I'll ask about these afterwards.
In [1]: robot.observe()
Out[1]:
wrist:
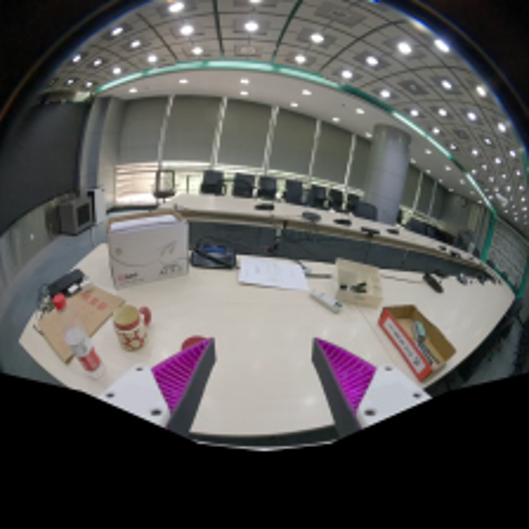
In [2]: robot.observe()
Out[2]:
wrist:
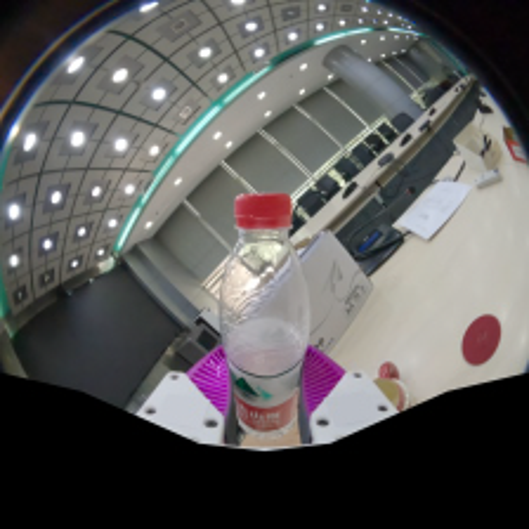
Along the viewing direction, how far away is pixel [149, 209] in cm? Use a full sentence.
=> Looking through the camera, pixel [149, 209] is about 367 cm away.
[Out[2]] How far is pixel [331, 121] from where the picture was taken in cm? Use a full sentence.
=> The estimated depth of pixel [331, 121] from the camera is 458 cm.
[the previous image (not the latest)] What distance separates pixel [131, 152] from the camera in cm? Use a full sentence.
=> In camera coordinates, pixel [131, 152] has a depth of 381 cm.
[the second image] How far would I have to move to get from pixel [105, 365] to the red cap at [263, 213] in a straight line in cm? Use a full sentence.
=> The Euclidean distance from pixel [105, 365] to the red cap at [263, 213] measures 390 cm.
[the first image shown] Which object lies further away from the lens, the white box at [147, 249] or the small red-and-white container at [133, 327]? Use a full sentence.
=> From the camera's viewpoint, the farther of the white box at [147, 249] and the small red-and-white container at [133, 327] is the white box.
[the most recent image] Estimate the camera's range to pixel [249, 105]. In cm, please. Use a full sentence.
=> The distance between the lens and pixel [249, 105] is 308 cm.
